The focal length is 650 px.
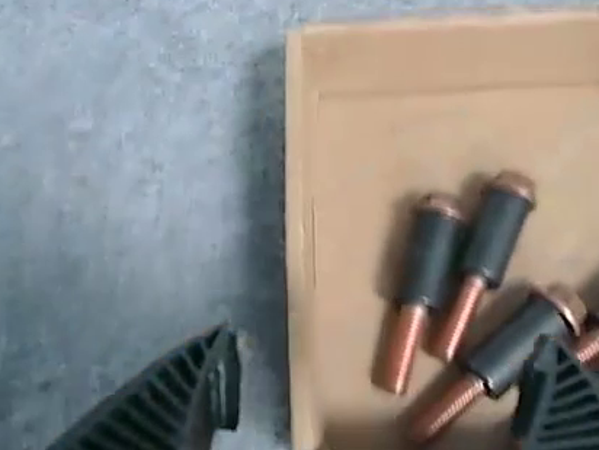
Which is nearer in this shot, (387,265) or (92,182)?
(387,265)

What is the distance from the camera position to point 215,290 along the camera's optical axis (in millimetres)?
246

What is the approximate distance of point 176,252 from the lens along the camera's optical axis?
0.830 feet

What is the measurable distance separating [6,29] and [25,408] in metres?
0.176

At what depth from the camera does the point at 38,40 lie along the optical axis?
301mm

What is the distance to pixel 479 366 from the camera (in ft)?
0.695

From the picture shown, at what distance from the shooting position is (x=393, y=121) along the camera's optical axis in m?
0.270

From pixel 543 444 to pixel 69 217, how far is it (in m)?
0.213

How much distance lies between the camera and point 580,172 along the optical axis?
257mm

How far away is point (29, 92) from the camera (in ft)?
0.947

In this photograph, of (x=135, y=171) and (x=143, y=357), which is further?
(x=135, y=171)

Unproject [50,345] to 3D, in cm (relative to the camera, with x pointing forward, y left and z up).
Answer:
(24.0, 9.1, -4.4)

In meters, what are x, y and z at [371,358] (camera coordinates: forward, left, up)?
(0.230, -0.025, -0.047)

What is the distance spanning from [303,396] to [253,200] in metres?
0.096

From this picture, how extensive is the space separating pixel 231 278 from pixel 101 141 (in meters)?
0.085

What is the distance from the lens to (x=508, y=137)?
26.5 centimetres

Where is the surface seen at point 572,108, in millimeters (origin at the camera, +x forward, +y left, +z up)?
(269, -111, 48)

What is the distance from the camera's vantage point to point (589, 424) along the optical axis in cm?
9.6

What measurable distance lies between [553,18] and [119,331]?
19.6 centimetres

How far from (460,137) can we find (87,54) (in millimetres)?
169

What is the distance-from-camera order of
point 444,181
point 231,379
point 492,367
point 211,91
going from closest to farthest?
point 231,379 → point 492,367 → point 444,181 → point 211,91

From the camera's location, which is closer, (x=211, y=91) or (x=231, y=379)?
(x=231, y=379)

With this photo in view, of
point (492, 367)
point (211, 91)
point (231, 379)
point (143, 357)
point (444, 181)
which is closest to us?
point (231, 379)
